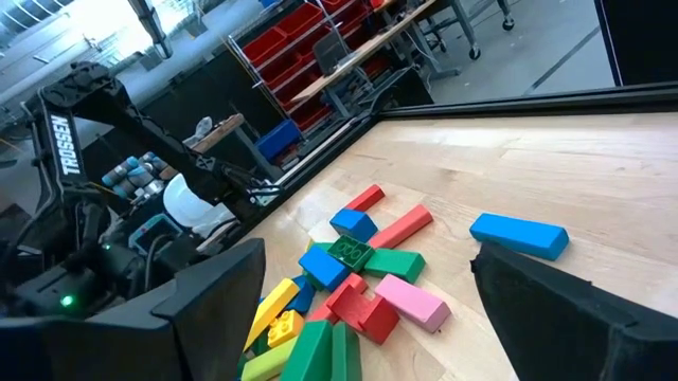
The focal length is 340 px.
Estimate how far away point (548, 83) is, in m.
2.292
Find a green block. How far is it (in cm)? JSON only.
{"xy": [344, 361], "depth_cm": 27.0}
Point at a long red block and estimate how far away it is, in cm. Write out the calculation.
Pixel: (417, 217)
Endpoints: (374, 248), (428, 210)
Span in the image = √((428 - 374)² + (248 - 210)²) = 66 px
Real span ≈ 7.3 cm
Depth = focal length × real span / span in the image = 340 × 7.3 / 66 = 37.6 cm
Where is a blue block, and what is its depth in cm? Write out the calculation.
Pixel: (535, 238)
Endpoints: (474, 223), (566, 246)
Span in the image = √((566 - 474)² + (246 - 223)²) = 95 px
Real span ≈ 7.5 cm
Depth = focal length × real span / span in the image = 340 × 7.5 / 95 = 26.8 cm
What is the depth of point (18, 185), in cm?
413.6
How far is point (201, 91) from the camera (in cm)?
426.8
